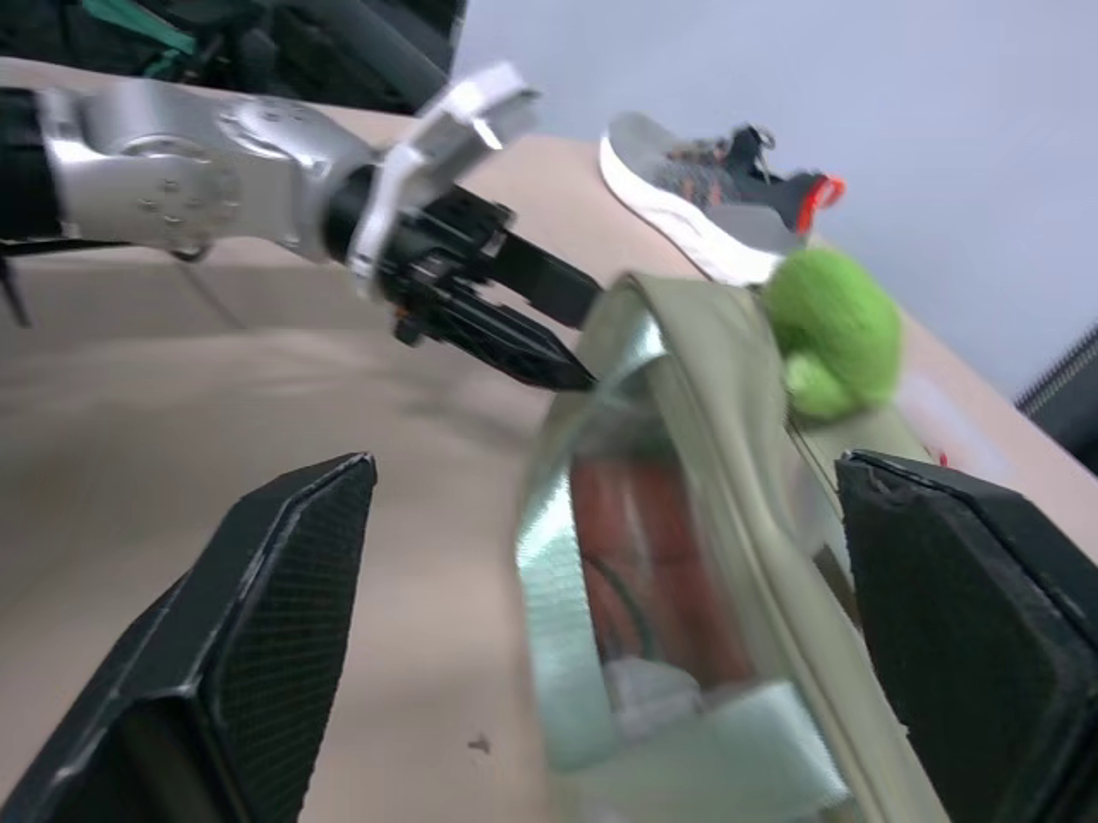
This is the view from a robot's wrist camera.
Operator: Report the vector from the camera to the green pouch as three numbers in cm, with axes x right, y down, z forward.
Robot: (5.7, 3.4, 20.4)
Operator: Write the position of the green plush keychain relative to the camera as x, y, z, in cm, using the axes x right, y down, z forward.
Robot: (10.4, -3.1, 23.7)
